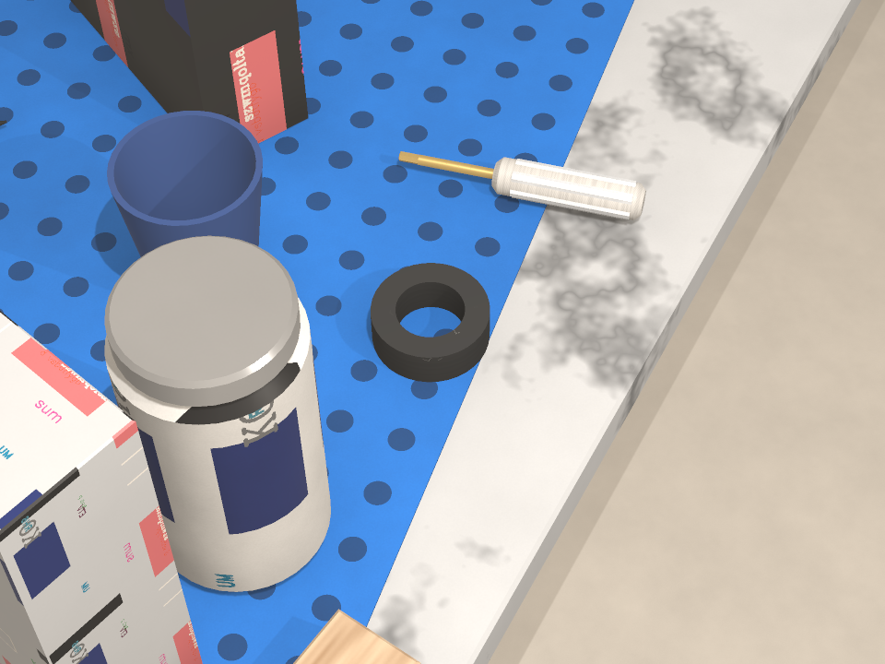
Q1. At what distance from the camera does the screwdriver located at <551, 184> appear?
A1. 824 millimeters.

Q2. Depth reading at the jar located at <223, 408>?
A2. 606 millimeters.

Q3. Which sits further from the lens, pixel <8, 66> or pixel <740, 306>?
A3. Pixel <740, 306>.

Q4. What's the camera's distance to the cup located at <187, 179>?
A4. 793 millimeters.

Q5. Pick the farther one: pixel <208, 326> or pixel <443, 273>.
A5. Pixel <443, 273>.

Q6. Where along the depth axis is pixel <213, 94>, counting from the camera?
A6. 821 millimeters.

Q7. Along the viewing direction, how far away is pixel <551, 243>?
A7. 827 millimeters.

